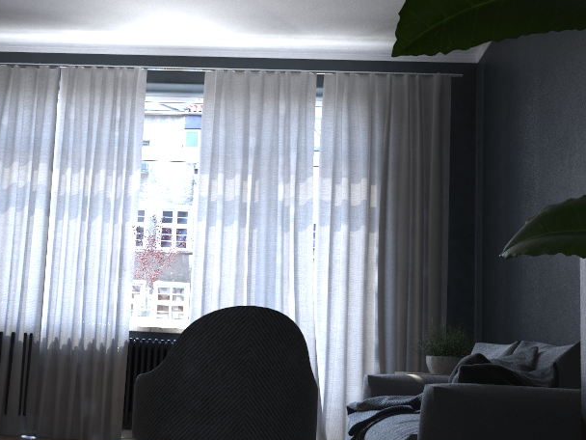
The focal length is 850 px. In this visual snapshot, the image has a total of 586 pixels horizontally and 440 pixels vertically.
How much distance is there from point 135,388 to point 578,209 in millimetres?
2229

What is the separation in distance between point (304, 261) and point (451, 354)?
1331 mm

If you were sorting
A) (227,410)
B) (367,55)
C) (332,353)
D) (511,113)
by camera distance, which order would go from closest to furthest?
(227,410)
(511,113)
(332,353)
(367,55)

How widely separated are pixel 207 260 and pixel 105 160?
109cm

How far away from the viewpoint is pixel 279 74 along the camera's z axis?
21.0 ft

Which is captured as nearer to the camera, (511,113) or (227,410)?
(227,410)

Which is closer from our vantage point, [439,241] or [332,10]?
[332,10]

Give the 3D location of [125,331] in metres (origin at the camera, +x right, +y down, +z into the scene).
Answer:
(-1.21, 0.81, 6.12)

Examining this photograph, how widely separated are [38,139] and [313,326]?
2.48 meters

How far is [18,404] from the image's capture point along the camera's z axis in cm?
602

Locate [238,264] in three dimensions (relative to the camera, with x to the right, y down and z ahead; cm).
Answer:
(-39, 32, 616)

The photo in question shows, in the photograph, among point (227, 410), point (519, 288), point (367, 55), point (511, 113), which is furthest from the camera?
point (367, 55)

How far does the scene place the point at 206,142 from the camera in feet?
20.8

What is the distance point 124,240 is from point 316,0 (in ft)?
7.12

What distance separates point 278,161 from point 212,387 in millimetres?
3739

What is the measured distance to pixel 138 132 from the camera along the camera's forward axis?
6357 mm

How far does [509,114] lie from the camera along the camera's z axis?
5.63 metres

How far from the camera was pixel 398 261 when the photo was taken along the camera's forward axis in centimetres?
621

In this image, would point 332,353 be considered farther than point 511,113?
Yes

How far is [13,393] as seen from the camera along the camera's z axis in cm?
600

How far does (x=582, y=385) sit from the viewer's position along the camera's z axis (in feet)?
9.24

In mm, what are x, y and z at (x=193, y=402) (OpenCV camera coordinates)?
(-315, 578, 2680)

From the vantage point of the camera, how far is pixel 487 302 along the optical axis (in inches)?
236
